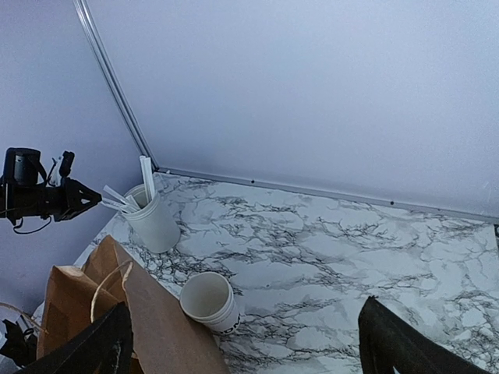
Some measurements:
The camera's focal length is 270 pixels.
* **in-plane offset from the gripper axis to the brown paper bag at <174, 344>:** 7.8 cm left, then 18.8 cm down.
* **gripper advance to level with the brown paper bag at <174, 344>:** 9.4 cm.
